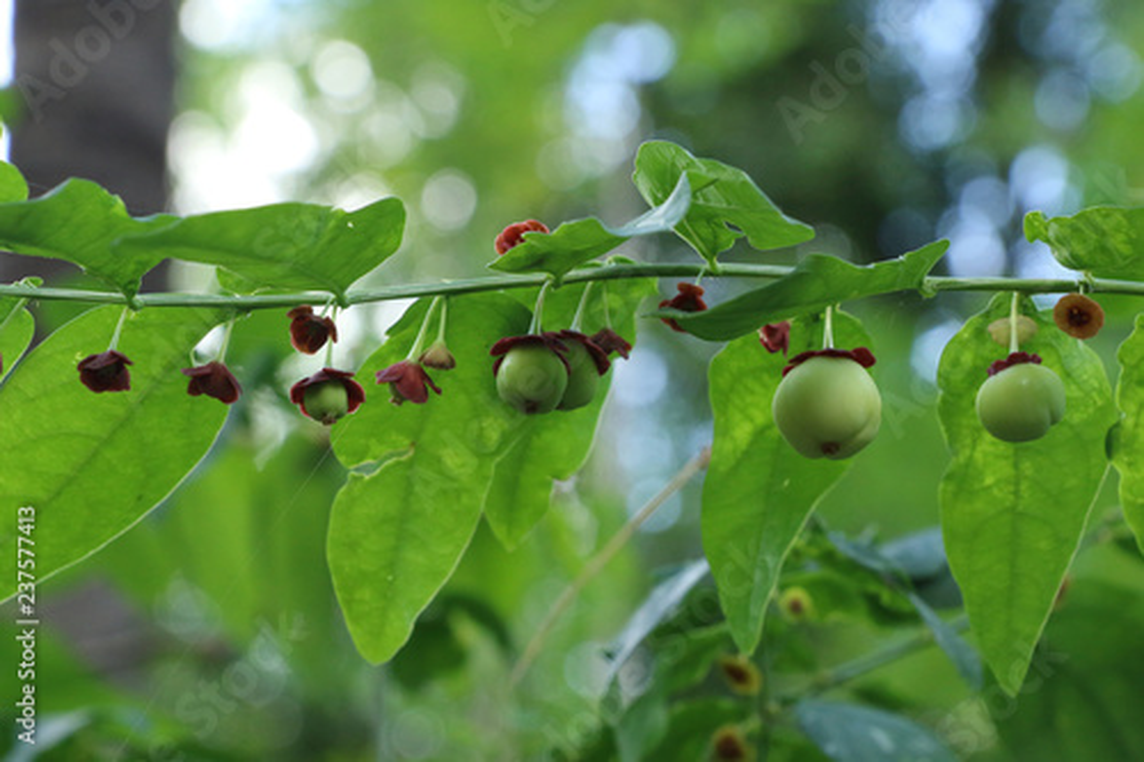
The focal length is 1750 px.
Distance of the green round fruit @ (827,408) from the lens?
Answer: 0.229 meters.
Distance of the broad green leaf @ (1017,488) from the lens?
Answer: 0.245 meters.
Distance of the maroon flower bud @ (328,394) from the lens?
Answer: 0.236 meters.
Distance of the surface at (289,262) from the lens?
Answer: 0.220 meters.
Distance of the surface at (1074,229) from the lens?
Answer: 0.229 meters.
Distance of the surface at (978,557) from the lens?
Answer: 0.246 meters.
